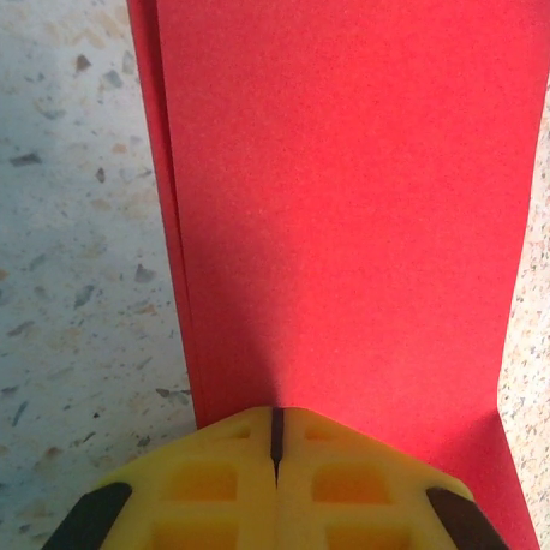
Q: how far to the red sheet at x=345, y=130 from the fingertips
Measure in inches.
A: 2.4
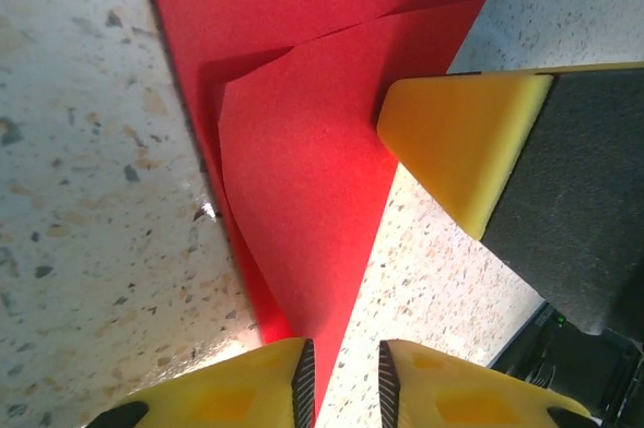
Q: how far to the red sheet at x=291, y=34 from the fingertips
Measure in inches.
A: 2.7
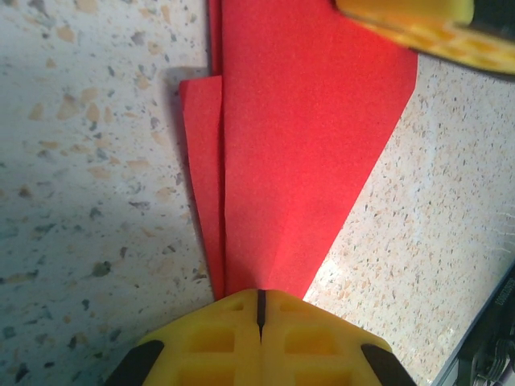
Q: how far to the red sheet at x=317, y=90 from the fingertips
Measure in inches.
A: 2.7
